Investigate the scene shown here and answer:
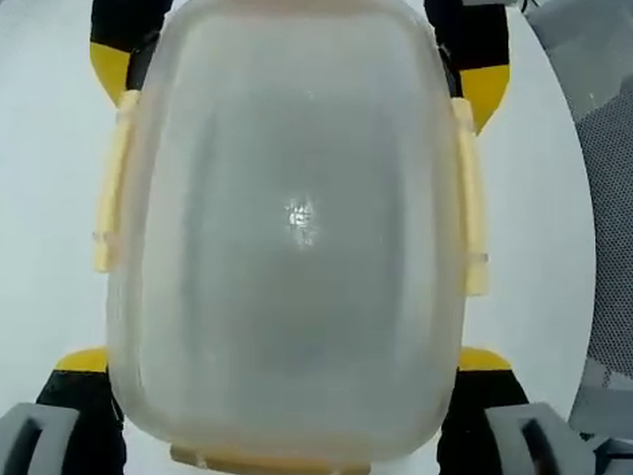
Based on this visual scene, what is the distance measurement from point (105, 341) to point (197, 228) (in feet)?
0.446

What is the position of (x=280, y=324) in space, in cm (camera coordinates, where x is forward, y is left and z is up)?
(6.8, 0.9, -2.1)

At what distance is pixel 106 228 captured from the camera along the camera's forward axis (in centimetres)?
6.6

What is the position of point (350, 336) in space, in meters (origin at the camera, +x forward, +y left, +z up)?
(0.068, -0.009, -0.025)

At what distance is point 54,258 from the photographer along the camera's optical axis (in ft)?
0.443

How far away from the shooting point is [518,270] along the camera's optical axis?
0.146 metres

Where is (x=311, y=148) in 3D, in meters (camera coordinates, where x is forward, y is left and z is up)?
(0.074, 0.001, 0.024)

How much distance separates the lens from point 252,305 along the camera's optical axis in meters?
0.068

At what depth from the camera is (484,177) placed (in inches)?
5.92

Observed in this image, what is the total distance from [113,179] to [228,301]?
0.167 feet

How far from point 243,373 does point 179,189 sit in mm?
52

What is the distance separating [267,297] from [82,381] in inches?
2.53

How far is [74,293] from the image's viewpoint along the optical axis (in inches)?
5.27

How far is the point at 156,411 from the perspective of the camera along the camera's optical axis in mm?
62

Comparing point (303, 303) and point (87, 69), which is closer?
point (303, 303)

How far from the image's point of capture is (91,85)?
148 millimetres

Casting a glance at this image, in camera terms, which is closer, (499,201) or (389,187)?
(389,187)

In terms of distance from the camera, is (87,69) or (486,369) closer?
(486,369)

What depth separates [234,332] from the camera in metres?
0.067

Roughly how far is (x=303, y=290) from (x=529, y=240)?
16.3 centimetres
